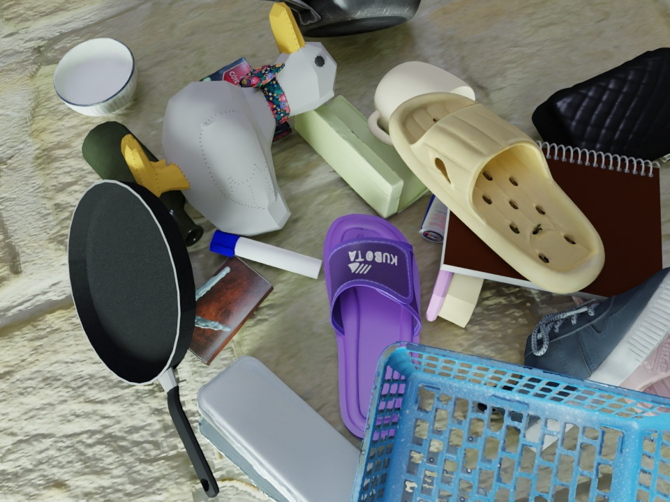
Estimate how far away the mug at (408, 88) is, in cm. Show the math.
Opposite edges: (371, 133), (466, 82)
Real size ≈ 13.1 cm
Size in pixels = √((466 − 371)² + (133 − 82)²) = 108 px
Focal length ≈ 640 px
Distance from the camera = focal length × real size ÷ size in pixels = 640 × 13.1 ÷ 108 = 77.6 cm
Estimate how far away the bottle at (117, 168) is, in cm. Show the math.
Opposite edges: (91, 129), (201, 238)
Real size ≈ 19.9 cm
Size in pixels = √((201 − 91)² + (238 − 129)²) = 155 px
Distance from the camera = focal length × real size ÷ size in pixels = 640 × 19.9 ÷ 155 = 82.2 cm
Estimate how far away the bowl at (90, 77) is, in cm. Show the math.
Opposite edges: (53, 77), (137, 77)
Real size ≈ 11.9 cm
Size in pixels = 137 − 53 = 84 px
Distance from the camera = focal length × real size ÷ size in pixels = 640 × 11.9 ÷ 84 = 90.7 cm
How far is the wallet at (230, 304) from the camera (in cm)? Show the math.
Opposite edges: (256, 271), (189, 350)
Real size ≈ 12.3 cm
Size in pixels = √((256 − 189)² + (350 − 271)²) = 104 px
Distance from the camera = focal length × real size ÷ size in pixels = 640 × 12.3 ÷ 104 = 75.7 cm
